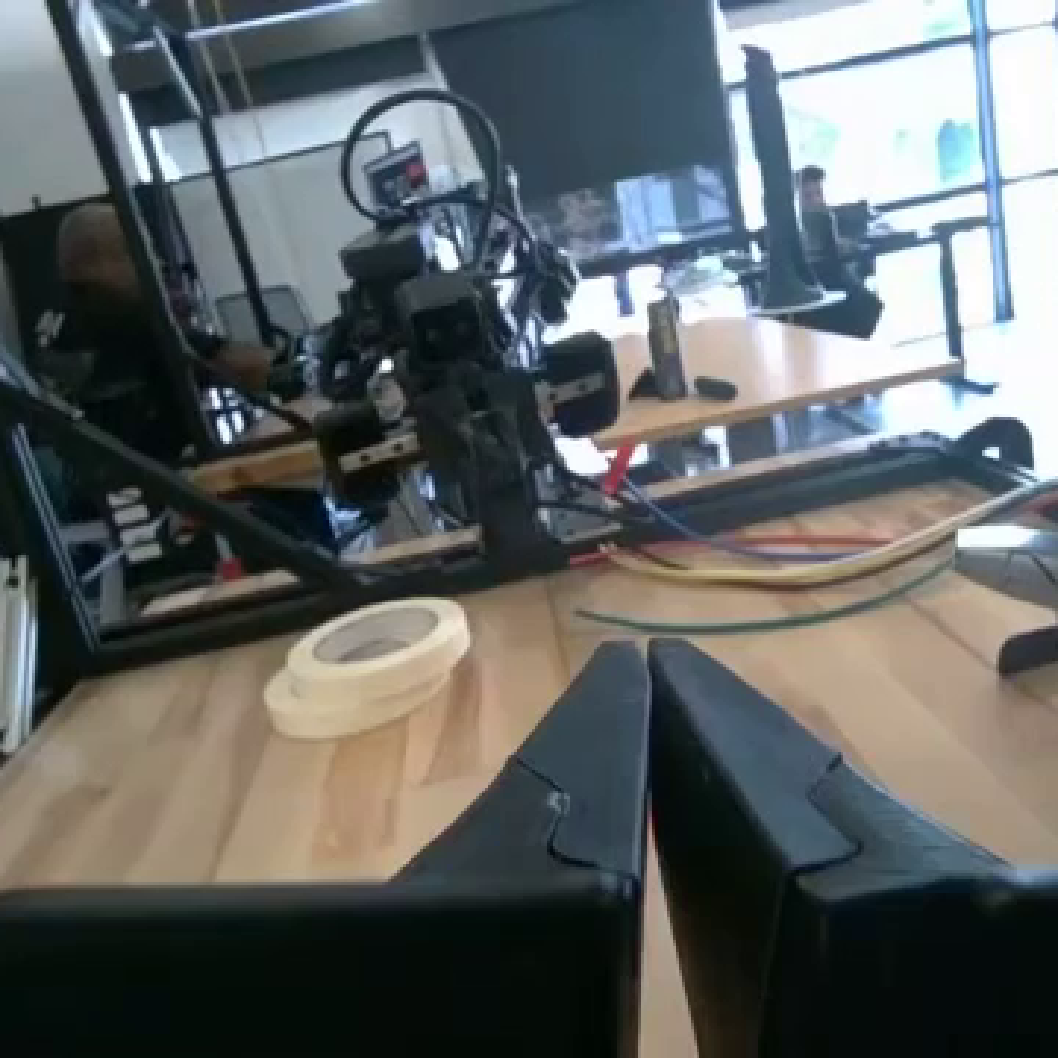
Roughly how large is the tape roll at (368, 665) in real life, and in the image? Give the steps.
Real size: about 13.2 cm
Edges: (267, 708), (467, 628)
Size in pixels = sqrt((467 - 267)^2 + (708 - 628)^2) = 215 px
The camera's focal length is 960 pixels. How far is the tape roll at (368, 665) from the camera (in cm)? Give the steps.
Depth = focal length * real size / size in pixels = 960 * 13.2 / 215 = 58.9 cm
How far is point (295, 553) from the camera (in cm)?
76.2
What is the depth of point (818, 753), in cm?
7.7
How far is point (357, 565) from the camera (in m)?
0.781
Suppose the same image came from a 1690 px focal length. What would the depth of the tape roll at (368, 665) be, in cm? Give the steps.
Depth = focal length * real size / size in pixels = 1690 * 13.2 / 215 = 103.8 cm
